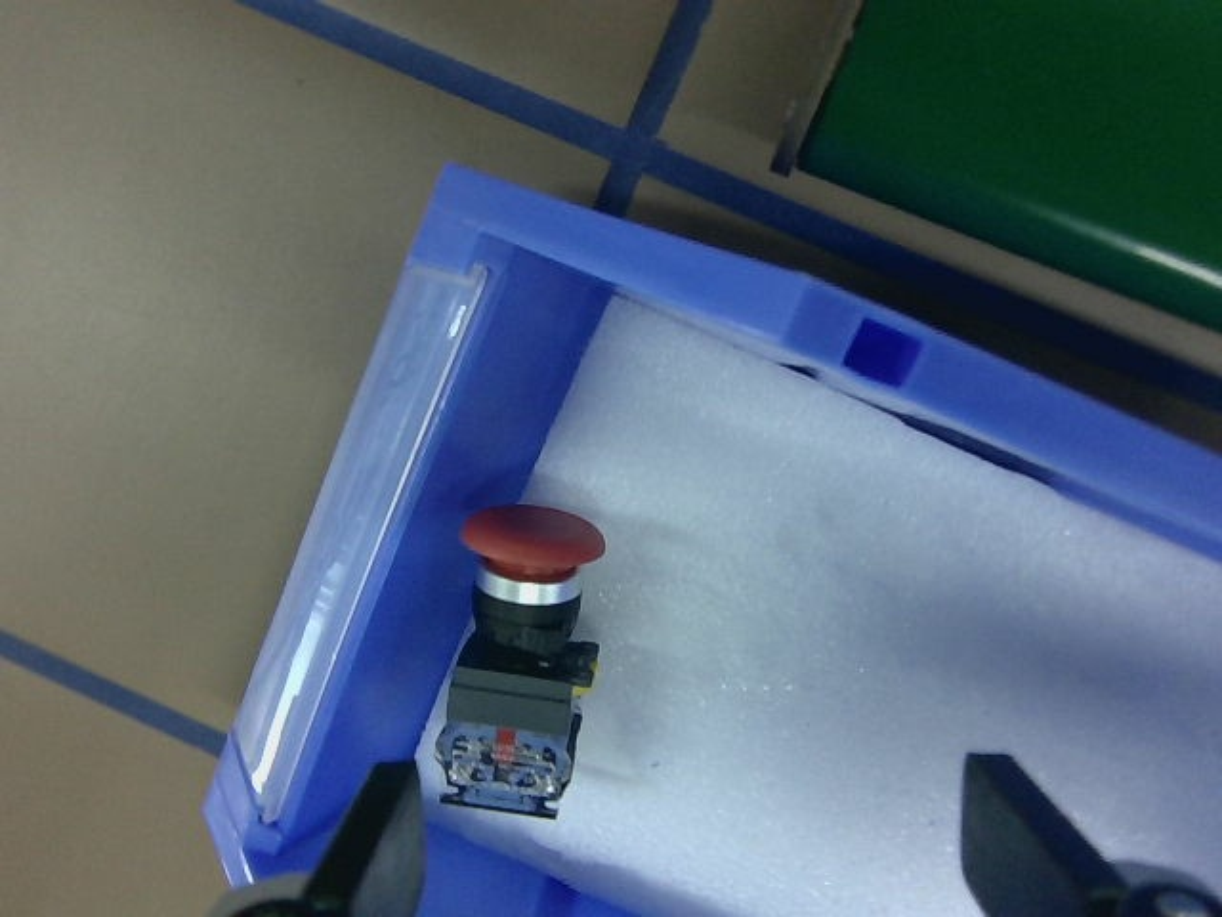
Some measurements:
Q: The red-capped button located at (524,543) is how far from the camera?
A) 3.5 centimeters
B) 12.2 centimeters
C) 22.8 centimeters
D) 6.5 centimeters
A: C
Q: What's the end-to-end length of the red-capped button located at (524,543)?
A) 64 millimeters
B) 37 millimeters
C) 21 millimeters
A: B
